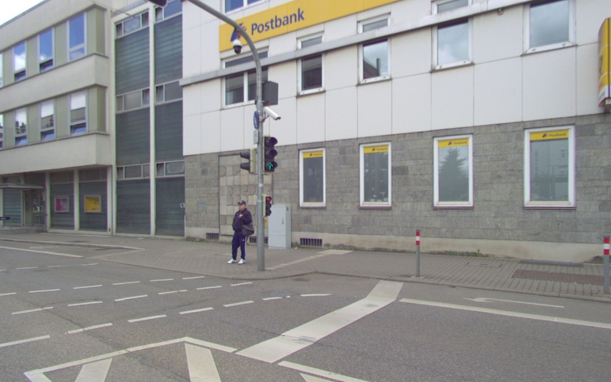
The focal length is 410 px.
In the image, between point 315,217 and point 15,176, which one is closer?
point 315,217

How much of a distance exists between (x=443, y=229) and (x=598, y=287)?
4.22m

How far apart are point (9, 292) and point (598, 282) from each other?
1103 cm

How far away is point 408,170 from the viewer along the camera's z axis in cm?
1186

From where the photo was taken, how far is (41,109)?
80.4ft

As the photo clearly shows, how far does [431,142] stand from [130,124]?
1583 centimetres

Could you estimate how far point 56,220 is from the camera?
2486cm

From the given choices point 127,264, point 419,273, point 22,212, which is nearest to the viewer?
point 419,273

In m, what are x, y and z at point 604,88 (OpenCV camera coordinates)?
(6.51, -2.16, 8.98)

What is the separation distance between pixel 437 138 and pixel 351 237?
3897 millimetres

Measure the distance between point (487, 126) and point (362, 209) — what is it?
4.14m

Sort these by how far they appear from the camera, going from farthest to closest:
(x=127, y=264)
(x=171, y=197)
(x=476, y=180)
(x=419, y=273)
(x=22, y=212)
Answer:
(x=22, y=212)
(x=171, y=197)
(x=127, y=264)
(x=476, y=180)
(x=419, y=273)

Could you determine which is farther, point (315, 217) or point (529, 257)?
point (315, 217)

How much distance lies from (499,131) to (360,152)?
3993mm

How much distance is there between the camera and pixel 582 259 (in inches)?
376

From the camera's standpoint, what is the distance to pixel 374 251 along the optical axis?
12407mm

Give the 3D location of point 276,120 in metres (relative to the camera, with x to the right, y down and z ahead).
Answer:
(-0.65, -1.55, 9.27)

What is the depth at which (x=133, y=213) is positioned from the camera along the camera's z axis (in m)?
20.7

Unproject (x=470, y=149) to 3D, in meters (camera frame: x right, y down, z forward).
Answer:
(4.43, -1.09, 10.98)

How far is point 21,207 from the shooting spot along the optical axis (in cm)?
2734

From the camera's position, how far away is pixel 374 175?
12645 millimetres

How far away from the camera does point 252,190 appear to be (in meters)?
15.1

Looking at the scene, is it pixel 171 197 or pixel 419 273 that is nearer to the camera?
pixel 419 273
